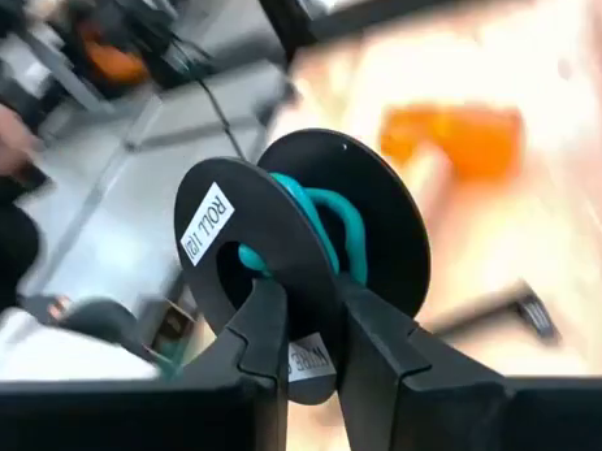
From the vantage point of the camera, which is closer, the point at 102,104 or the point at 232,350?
the point at 232,350

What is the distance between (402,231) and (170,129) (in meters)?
2.46

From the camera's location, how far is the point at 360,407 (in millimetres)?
79

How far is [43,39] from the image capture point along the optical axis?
2.62 m

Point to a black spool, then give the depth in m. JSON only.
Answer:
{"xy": [392, 222], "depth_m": 0.110}

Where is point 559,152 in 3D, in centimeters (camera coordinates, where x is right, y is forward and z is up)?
(18.6, 31.9, 5.3)

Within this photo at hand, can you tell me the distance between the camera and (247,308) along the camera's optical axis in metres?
0.08

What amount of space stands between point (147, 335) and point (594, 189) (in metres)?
0.33

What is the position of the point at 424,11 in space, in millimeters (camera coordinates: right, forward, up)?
(145, 507, 255)

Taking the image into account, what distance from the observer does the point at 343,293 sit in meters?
0.09

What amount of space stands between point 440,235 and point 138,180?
211.9 cm

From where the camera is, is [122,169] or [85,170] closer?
[122,169]

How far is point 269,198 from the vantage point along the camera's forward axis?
95 millimetres

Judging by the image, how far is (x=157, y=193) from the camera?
6.615 feet

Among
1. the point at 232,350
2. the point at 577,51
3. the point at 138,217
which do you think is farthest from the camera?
the point at 138,217

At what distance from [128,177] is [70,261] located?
1.811ft

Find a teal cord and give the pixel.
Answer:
(319, 230)

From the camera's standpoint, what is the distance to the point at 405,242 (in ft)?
0.36

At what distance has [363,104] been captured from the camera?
45.5 cm
